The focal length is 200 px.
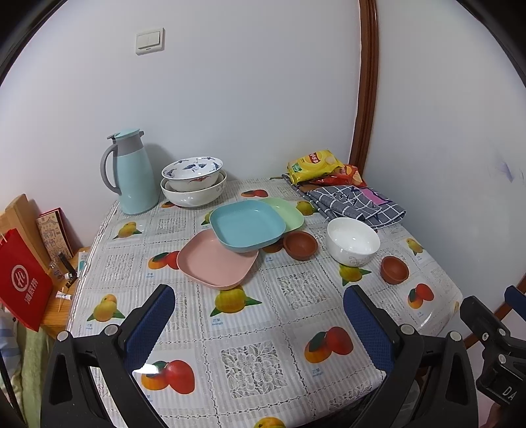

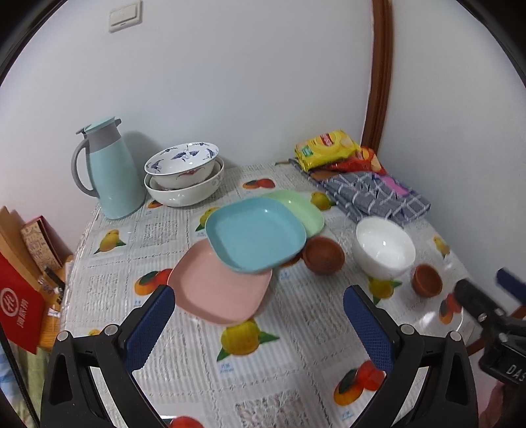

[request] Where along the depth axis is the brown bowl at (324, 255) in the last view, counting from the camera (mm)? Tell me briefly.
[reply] Around 331 mm.
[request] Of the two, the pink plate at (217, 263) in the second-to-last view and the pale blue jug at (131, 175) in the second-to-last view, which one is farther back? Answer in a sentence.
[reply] It's the pale blue jug.
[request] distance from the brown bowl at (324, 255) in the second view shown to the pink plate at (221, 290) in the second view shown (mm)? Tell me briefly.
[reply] 179 mm
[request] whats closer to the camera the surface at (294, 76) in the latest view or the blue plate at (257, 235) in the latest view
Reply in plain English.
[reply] The blue plate at (257, 235) in the latest view, by the look of it.
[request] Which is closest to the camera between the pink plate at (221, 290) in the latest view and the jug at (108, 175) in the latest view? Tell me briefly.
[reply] the pink plate
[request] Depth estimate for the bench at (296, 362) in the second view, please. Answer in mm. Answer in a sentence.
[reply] It's 214 mm away.
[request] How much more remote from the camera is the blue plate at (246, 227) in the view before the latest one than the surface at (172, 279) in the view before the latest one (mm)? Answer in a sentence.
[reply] The blue plate at (246, 227) in the view before the latest one is 77 mm farther back.
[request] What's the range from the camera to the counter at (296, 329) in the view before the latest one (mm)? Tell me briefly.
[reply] Depth: 283 mm.
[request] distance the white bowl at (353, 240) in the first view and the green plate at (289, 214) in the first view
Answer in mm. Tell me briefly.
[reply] Around 173 mm.
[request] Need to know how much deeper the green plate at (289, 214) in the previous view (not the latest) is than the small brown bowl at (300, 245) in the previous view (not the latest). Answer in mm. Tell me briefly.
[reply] Roughly 85 mm farther from the camera.
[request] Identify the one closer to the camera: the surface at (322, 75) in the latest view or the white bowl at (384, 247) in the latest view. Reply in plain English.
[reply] Going with the white bowl at (384, 247) in the latest view.
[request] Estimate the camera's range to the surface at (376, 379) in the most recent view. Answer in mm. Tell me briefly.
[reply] Looks like 184 mm.
